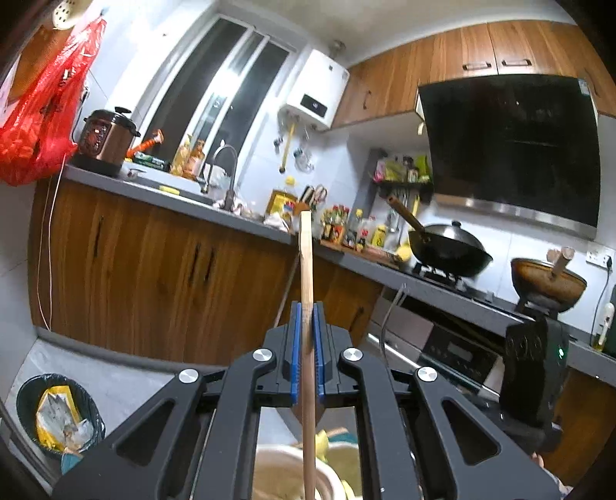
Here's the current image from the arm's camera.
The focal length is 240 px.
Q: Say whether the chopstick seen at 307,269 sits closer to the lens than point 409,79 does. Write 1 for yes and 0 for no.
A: 1
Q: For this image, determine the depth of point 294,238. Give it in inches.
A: 39.8in or so.
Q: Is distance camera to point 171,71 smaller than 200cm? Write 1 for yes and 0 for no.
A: 1
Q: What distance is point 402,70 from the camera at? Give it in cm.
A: Maybe 98.9cm.
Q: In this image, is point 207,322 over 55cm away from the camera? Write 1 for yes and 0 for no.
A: 1
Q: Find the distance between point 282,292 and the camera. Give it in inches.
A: Estimated at 42.7in.
